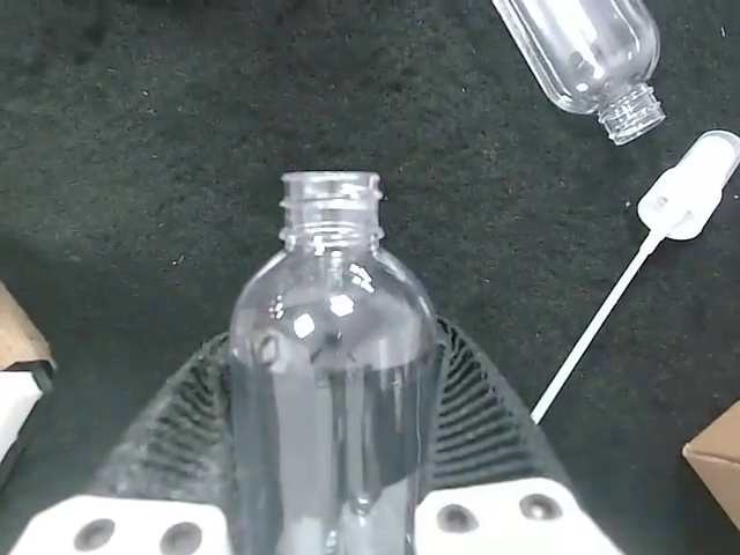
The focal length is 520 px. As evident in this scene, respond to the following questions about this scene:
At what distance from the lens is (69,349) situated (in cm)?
18.8

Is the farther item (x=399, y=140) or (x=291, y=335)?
(x=399, y=140)

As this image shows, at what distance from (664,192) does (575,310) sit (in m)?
0.054

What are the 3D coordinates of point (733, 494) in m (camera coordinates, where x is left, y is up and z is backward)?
(-0.127, -0.077, -0.179)

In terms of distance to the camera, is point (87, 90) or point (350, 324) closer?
point (350, 324)

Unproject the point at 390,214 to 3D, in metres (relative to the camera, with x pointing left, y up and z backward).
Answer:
(-0.010, 0.022, -0.203)

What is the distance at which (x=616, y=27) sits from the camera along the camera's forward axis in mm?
185

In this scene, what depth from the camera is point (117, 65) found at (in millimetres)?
209

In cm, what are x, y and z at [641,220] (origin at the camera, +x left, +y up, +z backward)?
(-11.0, 2.0, -20.8)

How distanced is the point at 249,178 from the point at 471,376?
0.395ft

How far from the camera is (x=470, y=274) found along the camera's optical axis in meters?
0.201

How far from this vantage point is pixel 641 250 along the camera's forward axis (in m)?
0.195

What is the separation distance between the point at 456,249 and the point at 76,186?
146mm

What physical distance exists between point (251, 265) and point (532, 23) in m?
0.138

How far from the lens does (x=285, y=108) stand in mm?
208

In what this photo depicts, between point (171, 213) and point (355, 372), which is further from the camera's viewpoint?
point (171, 213)

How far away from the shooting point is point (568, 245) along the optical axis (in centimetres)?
20.5

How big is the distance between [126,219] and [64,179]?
28 millimetres

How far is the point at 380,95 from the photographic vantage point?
21.2 centimetres

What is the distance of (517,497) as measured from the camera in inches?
3.73

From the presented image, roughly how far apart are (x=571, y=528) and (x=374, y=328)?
0.056m
